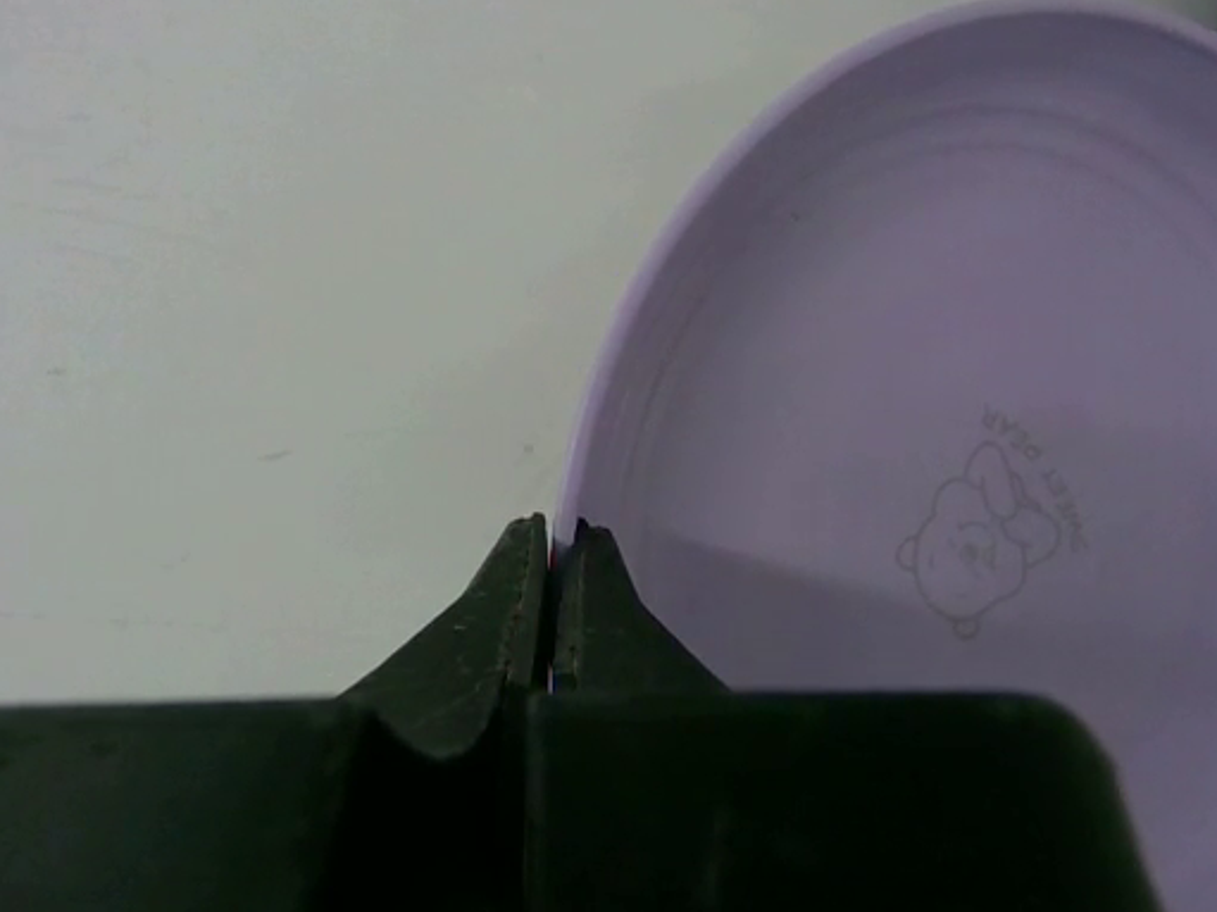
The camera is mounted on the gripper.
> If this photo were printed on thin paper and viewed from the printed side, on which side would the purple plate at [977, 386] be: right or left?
Right.
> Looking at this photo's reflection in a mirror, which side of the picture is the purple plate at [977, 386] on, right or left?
Left.
